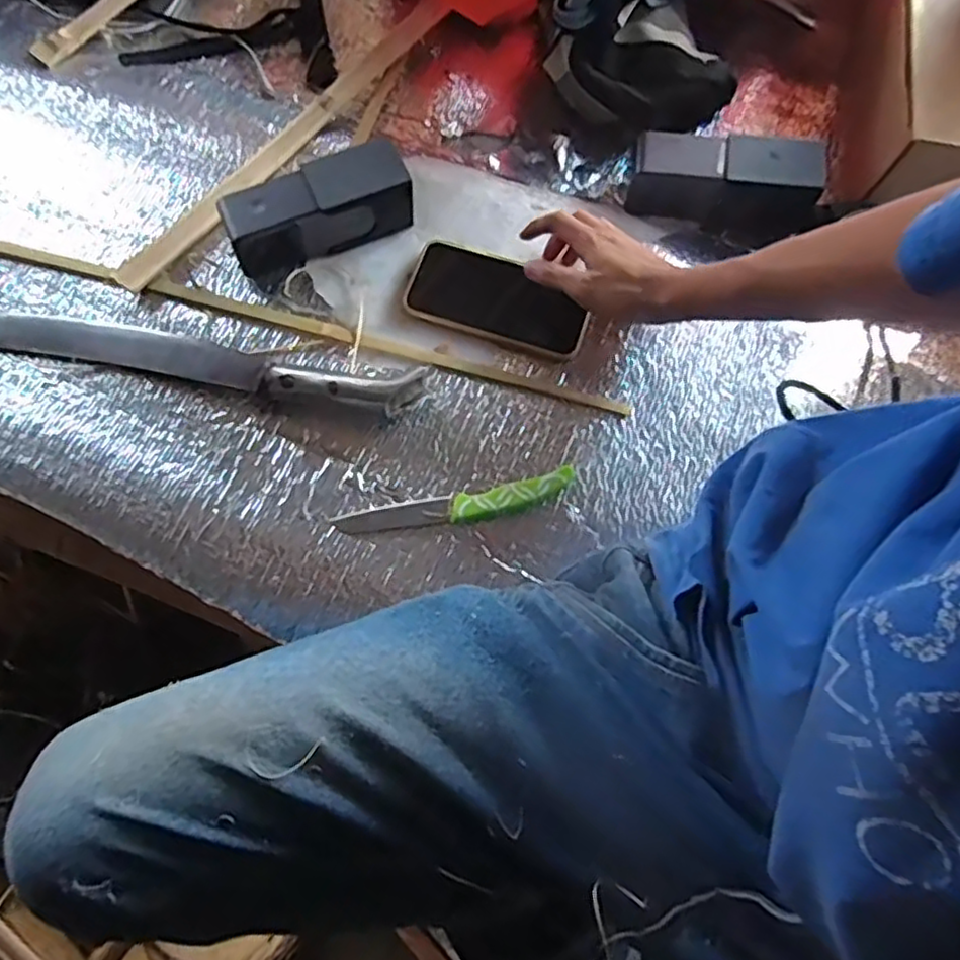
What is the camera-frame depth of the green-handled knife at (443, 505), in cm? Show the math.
Opposite edges: (337, 530), (576, 479)
Actual span across the line of sight: about 18.6 cm
Span in pixels = sqrt((576 - 337)^2 + (530 - 479)^2) = 244 px
Focal length: about 680 px
Depth = focal length * actual span / span in pixels = 680 * 18.6 / 244 = 51.8 cm
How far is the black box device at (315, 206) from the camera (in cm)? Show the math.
Opposite edges: (232, 249), (410, 176)
Actual span across the line of sight: about 16.4 cm
Span in pixels = sqrt((410 - 232)^2 + (249 - 176)^2) = 192 px
Depth = focal length * actual span / span in pixels = 680 * 16.4 / 192 = 58.1 cm
